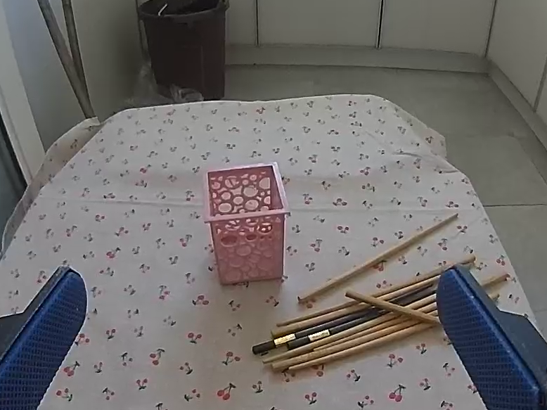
Question: If this image were displayed mirrored, would the dark waste bin at <183, 24> show up on the left or right half?
Answer: right

Question: Suppose the right arm holds the dark waste bin at <183, 24> and the left arm holds the pink lattice basket at <237, 243>, each across its width. Which arm has its fingers closer together, left arm or right arm?
Answer: left arm

Question: Would turning the camera right swing it away from or toward the dark waste bin at <183, 24>?
Answer: away from

